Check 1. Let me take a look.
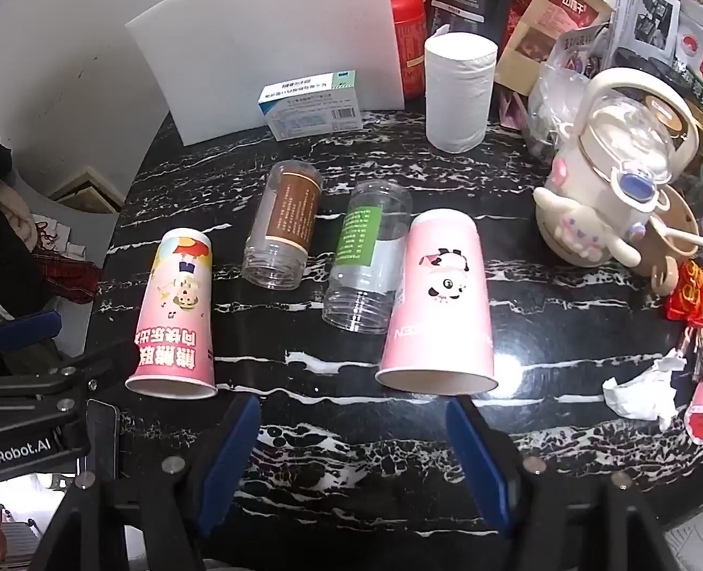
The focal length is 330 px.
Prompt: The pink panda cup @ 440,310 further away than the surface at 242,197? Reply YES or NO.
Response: NO

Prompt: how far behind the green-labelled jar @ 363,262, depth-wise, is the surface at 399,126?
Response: 13.4 cm

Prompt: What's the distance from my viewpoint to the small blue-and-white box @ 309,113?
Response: 36.7 cm

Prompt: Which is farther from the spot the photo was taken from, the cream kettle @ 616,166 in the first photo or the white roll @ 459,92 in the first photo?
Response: the white roll

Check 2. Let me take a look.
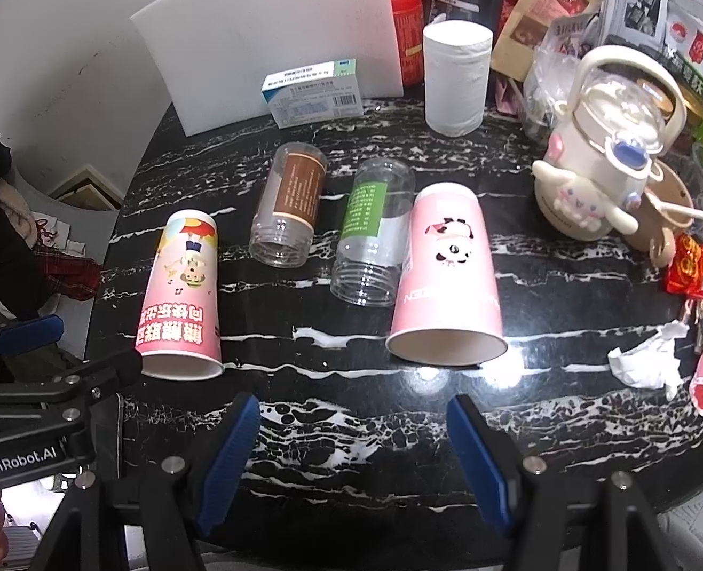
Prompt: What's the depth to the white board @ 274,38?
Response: 32.4 cm

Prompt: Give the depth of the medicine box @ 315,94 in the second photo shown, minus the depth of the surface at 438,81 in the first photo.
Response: 8.9 cm

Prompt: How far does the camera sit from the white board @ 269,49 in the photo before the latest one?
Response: 32.3 cm

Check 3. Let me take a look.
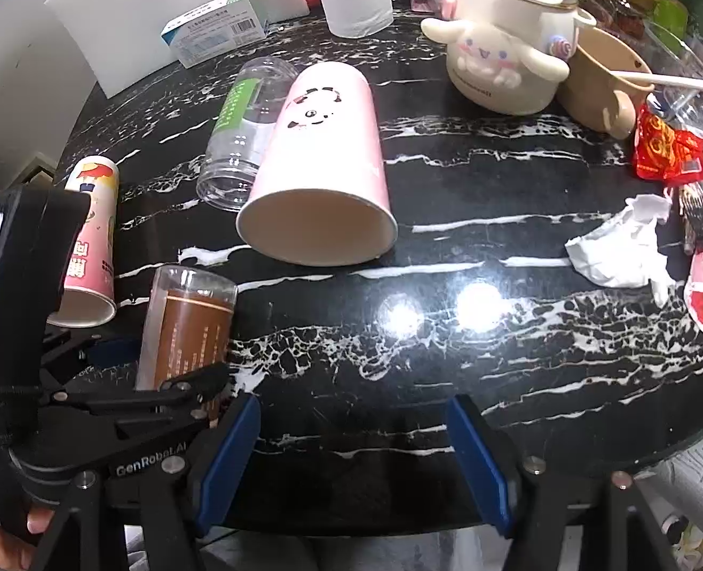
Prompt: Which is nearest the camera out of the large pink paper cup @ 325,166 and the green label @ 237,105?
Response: the large pink paper cup

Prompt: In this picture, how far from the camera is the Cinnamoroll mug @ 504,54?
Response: 15.2 cm

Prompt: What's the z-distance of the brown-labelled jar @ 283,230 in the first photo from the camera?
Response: 28.1 cm

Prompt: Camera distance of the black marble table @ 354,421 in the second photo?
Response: 26.0 cm

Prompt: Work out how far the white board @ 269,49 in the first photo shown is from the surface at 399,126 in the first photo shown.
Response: 19.6 cm

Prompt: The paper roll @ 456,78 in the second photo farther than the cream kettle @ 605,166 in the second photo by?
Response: 9.7 cm

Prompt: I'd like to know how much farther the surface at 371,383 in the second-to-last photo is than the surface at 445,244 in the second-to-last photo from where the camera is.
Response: 4.5 cm

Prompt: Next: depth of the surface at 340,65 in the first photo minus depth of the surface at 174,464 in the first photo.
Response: 27.2 cm

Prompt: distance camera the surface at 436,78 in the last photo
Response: 25.4 cm

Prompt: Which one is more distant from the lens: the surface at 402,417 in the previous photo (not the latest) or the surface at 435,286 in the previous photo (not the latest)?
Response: the surface at 402,417 in the previous photo (not the latest)

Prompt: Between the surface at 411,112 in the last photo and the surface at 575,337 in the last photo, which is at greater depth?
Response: the surface at 411,112 in the last photo

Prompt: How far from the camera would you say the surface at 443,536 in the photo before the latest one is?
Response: 20.7 cm

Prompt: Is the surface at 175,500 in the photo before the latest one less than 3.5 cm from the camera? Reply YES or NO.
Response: NO

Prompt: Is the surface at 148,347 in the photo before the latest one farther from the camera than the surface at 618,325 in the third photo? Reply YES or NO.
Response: YES

